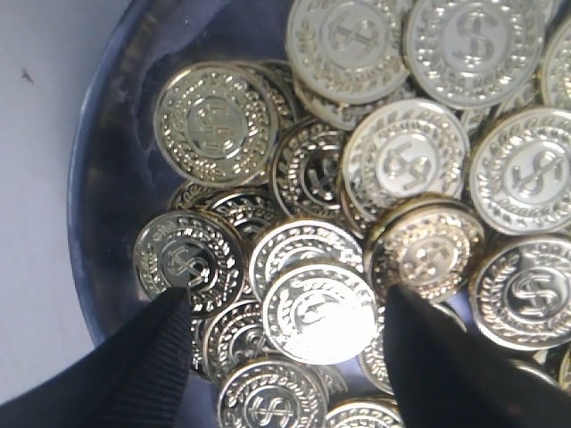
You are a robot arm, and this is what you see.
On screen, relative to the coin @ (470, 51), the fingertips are lower.
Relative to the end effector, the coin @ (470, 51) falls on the right.
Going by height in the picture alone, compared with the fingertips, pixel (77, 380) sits lower.
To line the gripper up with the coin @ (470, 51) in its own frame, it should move 45 millimetres right and 69 millimetres up.
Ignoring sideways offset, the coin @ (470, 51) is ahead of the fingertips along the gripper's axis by 16 millimetres.
